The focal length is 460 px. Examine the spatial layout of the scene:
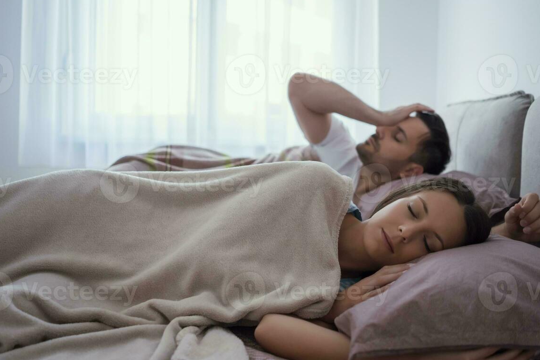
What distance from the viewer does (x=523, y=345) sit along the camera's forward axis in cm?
76

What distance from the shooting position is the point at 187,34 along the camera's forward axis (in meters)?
2.95

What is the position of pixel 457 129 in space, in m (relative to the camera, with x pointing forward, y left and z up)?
(1.96, -0.80, 0.22)

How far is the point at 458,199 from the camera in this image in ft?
3.56

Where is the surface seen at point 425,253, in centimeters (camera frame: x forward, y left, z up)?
(105, -36, -17)

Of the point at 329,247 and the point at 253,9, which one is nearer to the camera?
the point at 329,247

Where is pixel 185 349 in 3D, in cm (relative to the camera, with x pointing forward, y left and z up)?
(77, 14, -29)

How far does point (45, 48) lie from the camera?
9.40 ft

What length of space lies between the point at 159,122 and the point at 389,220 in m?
2.17

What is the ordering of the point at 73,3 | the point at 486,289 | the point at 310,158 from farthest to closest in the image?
the point at 73,3 > the point at 310,158 > the point at 486,289

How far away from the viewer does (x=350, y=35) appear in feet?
10.3

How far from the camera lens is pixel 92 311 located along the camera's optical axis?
0.90 m

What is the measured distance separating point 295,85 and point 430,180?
1130 millimetres

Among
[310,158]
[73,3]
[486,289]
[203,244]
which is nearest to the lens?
[486,289]

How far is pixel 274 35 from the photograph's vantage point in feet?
9.99

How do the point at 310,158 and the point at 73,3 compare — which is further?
the point at 73,3

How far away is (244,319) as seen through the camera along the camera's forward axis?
0.96m

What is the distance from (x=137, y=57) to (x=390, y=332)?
2.58 meters

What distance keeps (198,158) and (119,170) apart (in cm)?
40

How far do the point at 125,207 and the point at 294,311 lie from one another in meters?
0.47

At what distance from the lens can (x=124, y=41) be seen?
290cm

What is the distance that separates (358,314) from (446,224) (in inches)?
14.3

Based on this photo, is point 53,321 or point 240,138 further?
point 240,138
